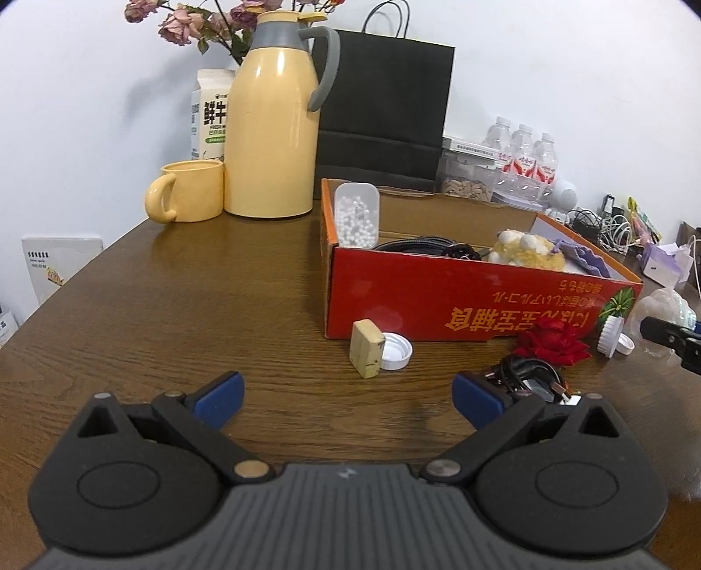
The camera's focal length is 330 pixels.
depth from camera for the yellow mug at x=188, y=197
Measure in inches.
15.7 inches
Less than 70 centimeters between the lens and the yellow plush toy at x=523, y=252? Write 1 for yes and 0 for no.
1
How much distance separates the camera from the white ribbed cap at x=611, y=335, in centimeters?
23.0 centimeters
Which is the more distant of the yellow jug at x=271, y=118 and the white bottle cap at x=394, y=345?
The yellow jug
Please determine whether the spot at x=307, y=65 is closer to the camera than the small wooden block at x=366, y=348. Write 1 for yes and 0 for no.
0
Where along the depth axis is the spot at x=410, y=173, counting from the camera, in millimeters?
564 millimeters
